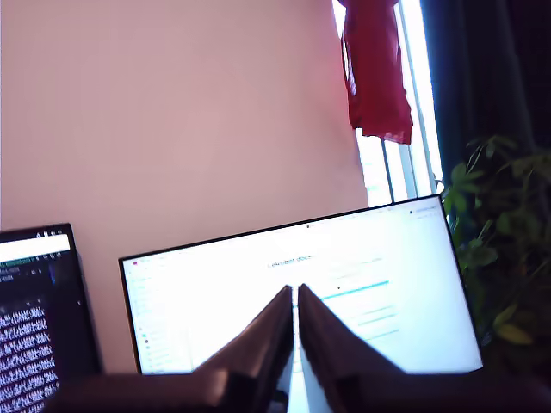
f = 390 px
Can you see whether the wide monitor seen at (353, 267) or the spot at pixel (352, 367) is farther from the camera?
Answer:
the wide monitor seen at (353, 267)
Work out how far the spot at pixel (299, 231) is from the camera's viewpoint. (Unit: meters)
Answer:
0.613 m
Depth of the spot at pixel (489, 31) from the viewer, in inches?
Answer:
31.8 in
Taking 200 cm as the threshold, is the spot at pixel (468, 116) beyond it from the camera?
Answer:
nope
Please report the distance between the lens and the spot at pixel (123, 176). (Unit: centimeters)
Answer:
62.8 cm
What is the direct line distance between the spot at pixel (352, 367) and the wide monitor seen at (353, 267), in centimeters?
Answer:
56.5 cm
